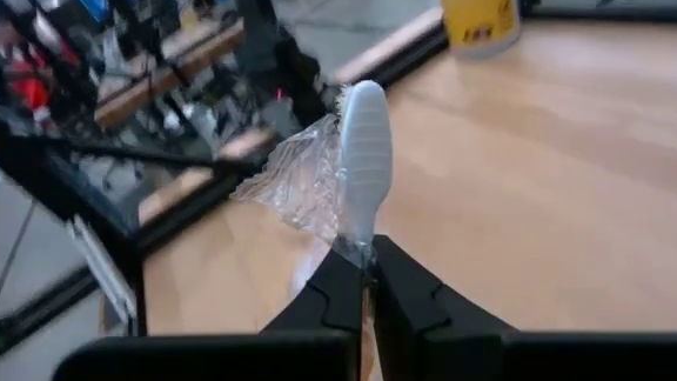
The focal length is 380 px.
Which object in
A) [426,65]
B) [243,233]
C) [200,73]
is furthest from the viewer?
[200,73]

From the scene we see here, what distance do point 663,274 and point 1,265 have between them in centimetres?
390.1

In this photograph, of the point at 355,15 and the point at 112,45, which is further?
the point at 355,15

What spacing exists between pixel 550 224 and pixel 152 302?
458mm

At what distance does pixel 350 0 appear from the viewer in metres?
4.397

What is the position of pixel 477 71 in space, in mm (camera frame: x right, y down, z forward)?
(204, -175, 560)

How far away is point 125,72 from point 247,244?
171.1cm

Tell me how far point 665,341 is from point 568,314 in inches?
10.93

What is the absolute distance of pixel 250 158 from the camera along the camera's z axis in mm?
605

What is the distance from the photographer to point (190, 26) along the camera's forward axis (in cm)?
217.6

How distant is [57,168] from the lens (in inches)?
18.47

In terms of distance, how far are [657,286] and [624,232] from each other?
49 mm

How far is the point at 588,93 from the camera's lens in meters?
0.426

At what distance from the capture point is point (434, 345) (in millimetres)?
57

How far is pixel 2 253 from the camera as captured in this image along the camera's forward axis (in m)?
3.034

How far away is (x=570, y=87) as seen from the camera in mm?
447

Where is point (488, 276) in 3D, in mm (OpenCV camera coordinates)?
(123, 71, 315)

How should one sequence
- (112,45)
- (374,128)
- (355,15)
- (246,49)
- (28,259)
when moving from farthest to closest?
(355,15) → (28,259) → (112,45) → (246,49) → (374,128)

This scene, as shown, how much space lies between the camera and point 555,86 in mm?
459

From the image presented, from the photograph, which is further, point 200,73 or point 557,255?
point 200,73

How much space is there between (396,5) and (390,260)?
13.117ft

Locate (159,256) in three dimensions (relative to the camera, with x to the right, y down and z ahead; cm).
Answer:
(-26.0, 9.6, 54.7)

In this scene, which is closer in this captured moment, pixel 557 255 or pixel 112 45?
pixel 557 255
